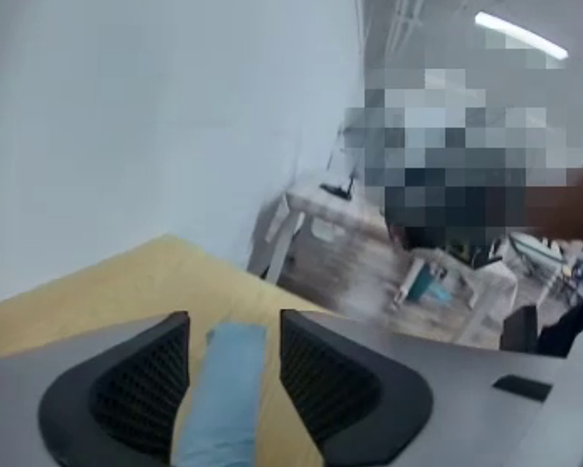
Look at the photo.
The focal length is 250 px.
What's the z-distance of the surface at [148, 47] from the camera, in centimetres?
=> 25.9 centimetres, roughly.
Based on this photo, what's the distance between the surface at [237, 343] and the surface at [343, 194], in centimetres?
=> ~101.0 centimetres
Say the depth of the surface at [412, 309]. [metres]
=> Roughly 2.062 metres from the viewpoint.
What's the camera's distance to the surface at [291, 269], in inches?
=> Somewhere near 80.1 inches.
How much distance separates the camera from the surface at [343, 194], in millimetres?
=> Roughly 1186 millimetres from the viewpoint.
